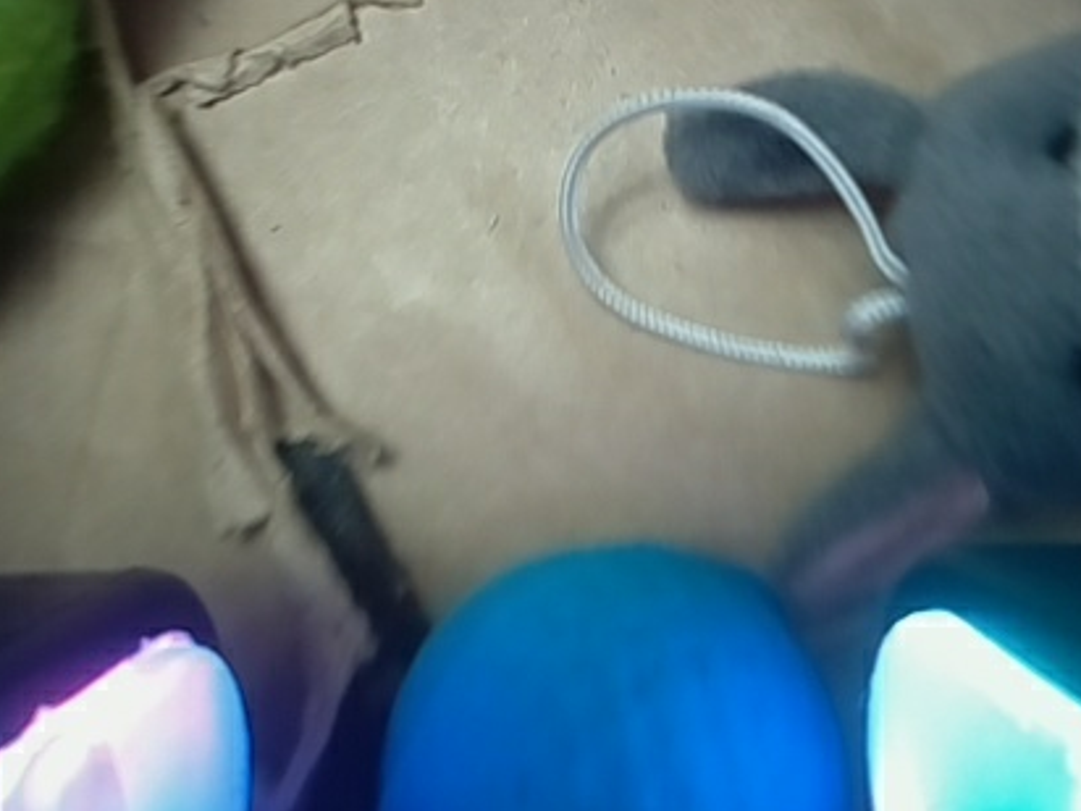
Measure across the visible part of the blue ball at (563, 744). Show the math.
Real span ≈ 3.7 cm
Opposite edges: (387, 744), (843, 744)
Span in pixels = 843 - 387 = 456 px
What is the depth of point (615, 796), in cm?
6.2
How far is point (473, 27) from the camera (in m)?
0.10
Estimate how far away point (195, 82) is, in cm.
10.5
